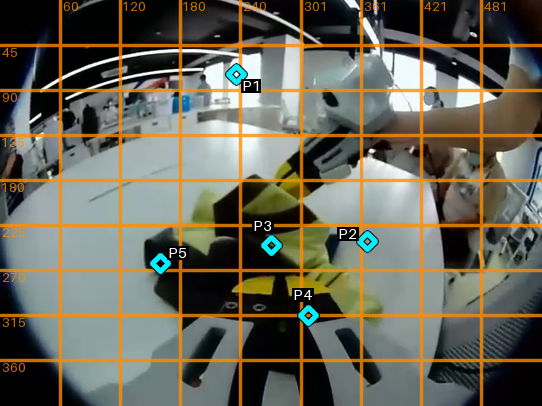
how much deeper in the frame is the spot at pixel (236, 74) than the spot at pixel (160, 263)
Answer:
From the viewpoint, the spot at pixel (236, 74) is farther than the spot at pixel (160, 263) by approximately 4400mm.
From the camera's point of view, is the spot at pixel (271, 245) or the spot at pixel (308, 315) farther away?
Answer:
In terms of distance to the camera, between the spot at pixel (308, 315) and the spot at pixel (271, 245) the larger belongs to the spot at pixel (271, 245).
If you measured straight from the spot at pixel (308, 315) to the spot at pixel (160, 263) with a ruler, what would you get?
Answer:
A string stretched from the spot at pixel (308, 315) to the spot at pixel (160, 263) would measure 138mm.
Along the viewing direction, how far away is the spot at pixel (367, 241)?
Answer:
The distance between the camera and the spot at pixel (367, 241) comes out to 208mm.
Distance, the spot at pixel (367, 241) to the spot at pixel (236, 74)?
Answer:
Taking depth into account, the spot at pixel (367, 241) and the spot at pixel (236, 74) are 6018mm apart.
